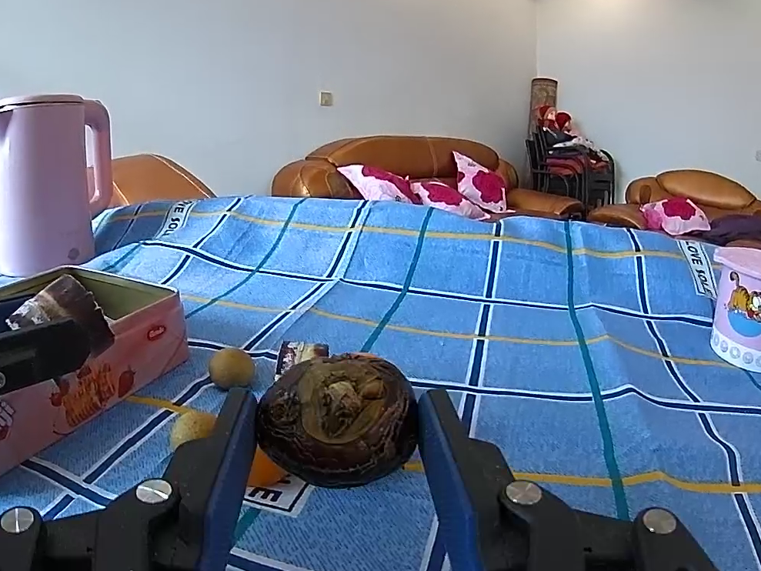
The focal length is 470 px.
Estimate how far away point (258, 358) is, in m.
0.313
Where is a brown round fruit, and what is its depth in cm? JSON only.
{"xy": [338, 420], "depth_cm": 10.9}
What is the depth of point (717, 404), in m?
0.228
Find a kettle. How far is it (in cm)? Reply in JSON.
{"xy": [44, 212], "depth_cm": 47.9}
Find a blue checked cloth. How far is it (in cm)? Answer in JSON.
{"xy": [565, 340], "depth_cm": 32.9}
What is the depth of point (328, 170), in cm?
260.1
